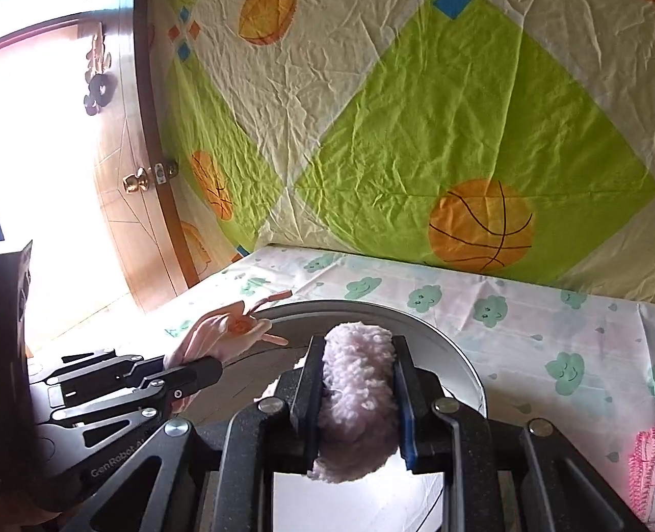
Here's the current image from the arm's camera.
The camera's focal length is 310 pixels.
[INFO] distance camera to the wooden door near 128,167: 76.6 centimetres
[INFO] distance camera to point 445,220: 38.8 centimetres
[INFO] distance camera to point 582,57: 18.8 centimetres
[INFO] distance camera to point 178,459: 5.5 centimetres
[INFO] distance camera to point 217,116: 54.5 centimetres
